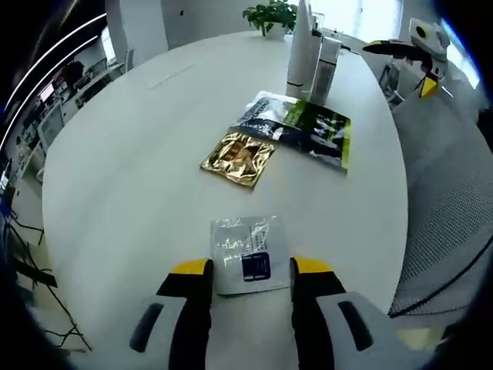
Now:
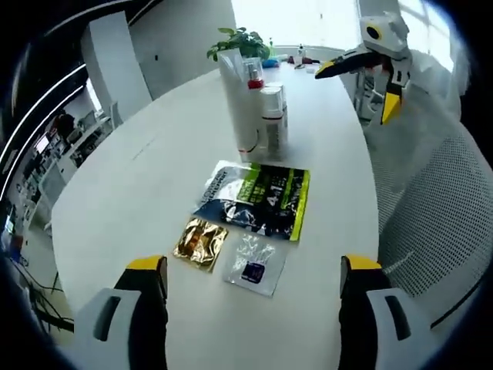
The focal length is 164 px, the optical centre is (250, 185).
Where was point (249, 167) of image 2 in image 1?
[294, 101]
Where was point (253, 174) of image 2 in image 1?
[300, 107]
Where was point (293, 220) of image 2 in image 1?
[340, 153]
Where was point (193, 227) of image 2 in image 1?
[231, 141]
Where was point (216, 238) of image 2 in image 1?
[260, 154]
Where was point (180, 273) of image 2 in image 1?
[211, 186]
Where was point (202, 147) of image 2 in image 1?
[240, 80]
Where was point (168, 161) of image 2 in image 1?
[199, 86]
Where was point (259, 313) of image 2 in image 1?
[309, 244]
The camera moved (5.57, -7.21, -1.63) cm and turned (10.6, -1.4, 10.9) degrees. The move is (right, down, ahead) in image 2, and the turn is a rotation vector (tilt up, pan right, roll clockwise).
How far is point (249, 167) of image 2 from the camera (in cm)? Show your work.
Same point in image 1: (294, 101)
Lens distortion: too large to triangulate
Depth by eye ≈ 26.9 cm
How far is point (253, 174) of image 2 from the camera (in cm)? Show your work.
Same point in image 1: (300, 107)
Lens distortion: too large to triangulate
Depth by eye ≈ 25.8 cm
